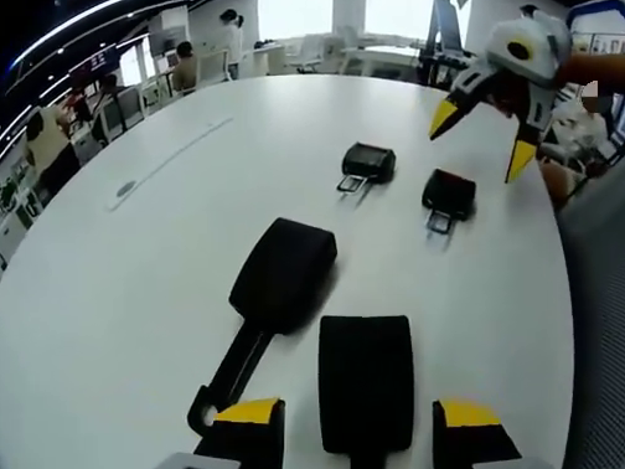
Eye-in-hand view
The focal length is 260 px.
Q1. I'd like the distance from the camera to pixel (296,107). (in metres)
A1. About 0.449 metres.

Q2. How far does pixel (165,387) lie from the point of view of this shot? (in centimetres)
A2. It's 14.0 centimetres away.

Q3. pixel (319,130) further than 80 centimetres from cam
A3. no

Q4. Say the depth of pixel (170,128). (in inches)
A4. 19.4 inches.

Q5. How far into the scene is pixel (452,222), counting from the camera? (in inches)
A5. Its depth is about 8.5 inches.

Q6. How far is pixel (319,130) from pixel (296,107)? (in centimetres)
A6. Estimated: 12.9 centimetres.

